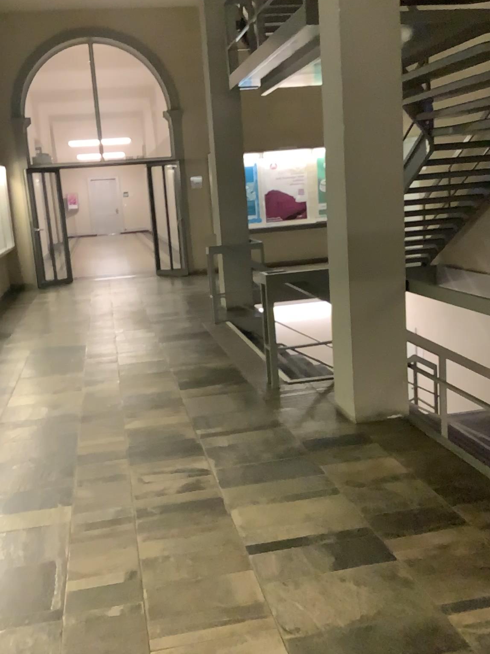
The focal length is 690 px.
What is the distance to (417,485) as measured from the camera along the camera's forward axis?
347 cm

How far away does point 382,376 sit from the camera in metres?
4.41

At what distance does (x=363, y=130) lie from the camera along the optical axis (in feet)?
13.5

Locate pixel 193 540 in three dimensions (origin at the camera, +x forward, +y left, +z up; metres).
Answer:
(3.05, 0.23, -0.94)

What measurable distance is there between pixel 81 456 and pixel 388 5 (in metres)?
3.20

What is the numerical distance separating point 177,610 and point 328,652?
1.92 ft

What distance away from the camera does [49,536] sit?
3146 mm

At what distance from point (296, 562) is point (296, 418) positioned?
5.56 feet

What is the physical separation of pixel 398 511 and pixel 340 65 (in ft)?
8.22

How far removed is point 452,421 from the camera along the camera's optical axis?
154 inches

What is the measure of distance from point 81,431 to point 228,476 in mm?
1285

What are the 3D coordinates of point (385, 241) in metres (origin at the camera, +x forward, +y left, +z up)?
(4.23, -0.86, 0.52)

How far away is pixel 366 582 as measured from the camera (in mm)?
2662

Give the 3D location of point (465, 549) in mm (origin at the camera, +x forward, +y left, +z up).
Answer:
(2854, -898, -907)

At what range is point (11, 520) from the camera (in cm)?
333

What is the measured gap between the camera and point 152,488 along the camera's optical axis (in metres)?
3.60

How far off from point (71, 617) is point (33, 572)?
0.40m

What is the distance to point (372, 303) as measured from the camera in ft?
14.3
